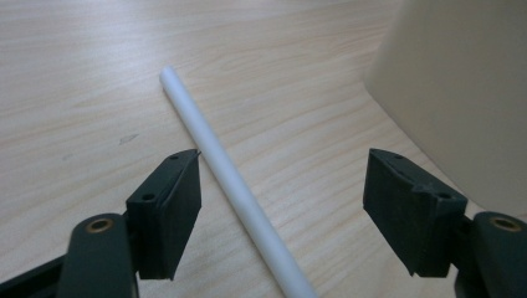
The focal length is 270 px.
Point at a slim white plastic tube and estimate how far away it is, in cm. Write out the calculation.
Location: (293, 282)
Opposite edges: (225, 191), (243, 179)
Size in the image = sqrt((243 - 225)^2 + (191 - 179)^2) = 22 px
Physical size: about 1.1 cm
Distance from the camera = focal length * physical size / size in the image = 270 * 1.1 / 22 = 13.5 cm
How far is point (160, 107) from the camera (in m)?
0.175
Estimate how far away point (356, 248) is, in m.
0.142
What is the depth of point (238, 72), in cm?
20.2
